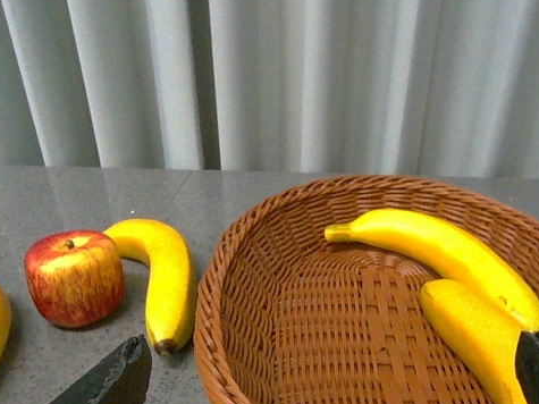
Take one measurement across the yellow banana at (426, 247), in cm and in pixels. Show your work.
Actual size ≈ 15.8 cm
Opposite edges: (357, 217), (536, 296)
Size in the image = √((536 - 357)² + (296 - 217)²) = 196 px
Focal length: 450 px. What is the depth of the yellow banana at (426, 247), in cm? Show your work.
Depth = focal length × actual size / size in the image = 450 × 15.8 / 196 = 36.3 cm
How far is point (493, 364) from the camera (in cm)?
25.9
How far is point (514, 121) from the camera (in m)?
0.609
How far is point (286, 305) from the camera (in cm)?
35.1
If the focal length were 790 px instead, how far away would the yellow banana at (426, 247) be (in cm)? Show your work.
Depth = focal length × actual size / size in the image = 790 × 15.8 / 196 = 63.7 cm
